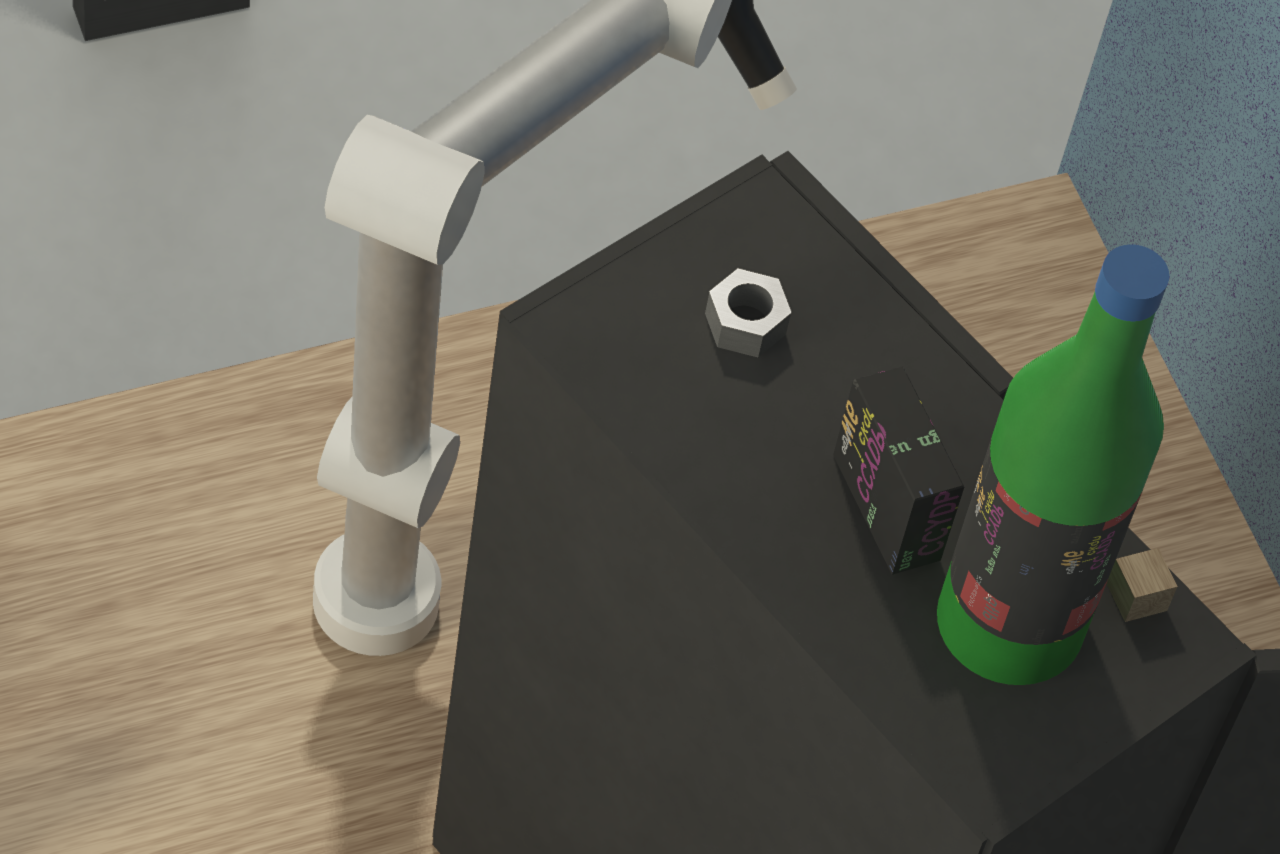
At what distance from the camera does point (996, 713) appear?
about 192 cm
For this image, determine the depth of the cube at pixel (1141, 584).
about 194 cm
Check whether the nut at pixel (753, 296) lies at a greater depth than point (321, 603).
no
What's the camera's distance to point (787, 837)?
about 205 cm
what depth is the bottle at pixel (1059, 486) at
about 178 cm
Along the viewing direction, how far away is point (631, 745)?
about 216 cm
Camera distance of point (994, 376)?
about 203 cm
